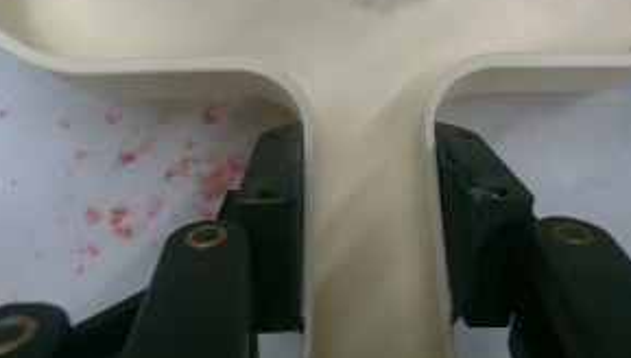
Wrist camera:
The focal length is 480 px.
quick check: point (x=116, y=337) or point (x=116, y=16) closer to cam? Point (x=116, y=337).
At what distance from the camera does point (x=477, y=158) appear (millimetres)? 83 mm.
Which would the camera see as farther away: point (x=60, y=16) or point (x=442, y=291)? Point (x=60, y=16).
